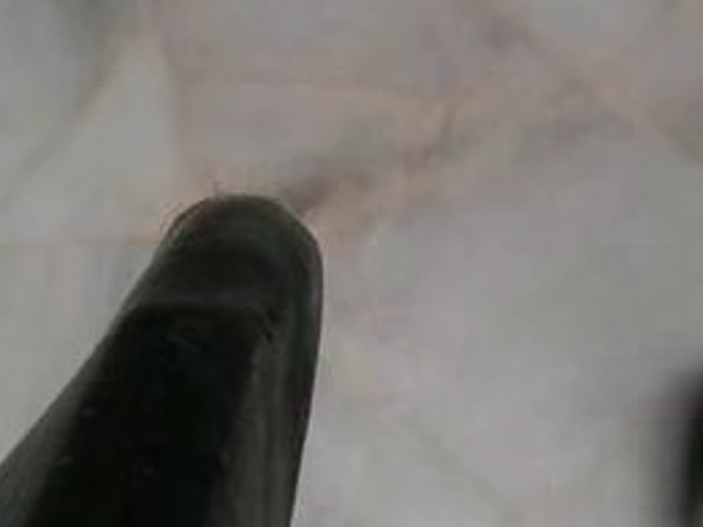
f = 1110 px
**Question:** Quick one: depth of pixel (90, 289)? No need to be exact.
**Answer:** 73 cm

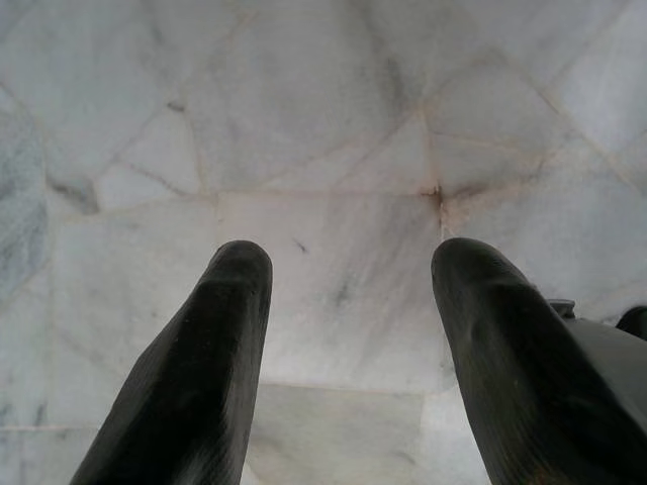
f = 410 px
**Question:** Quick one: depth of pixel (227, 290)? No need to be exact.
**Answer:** 7 cm

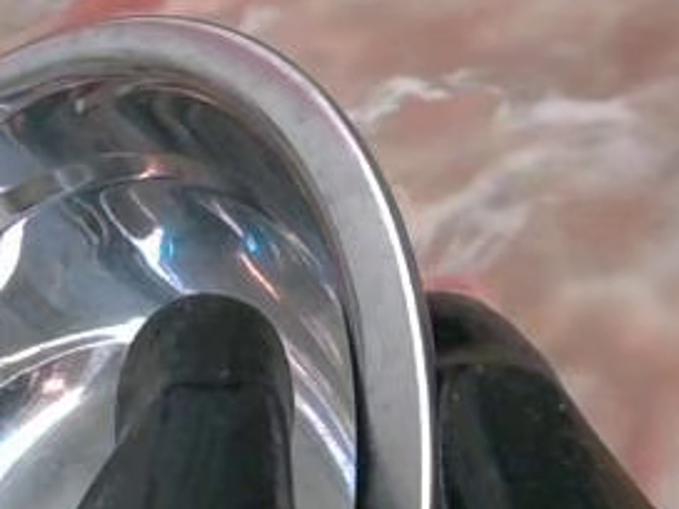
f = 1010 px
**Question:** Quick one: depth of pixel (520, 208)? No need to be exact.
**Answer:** 29 cm

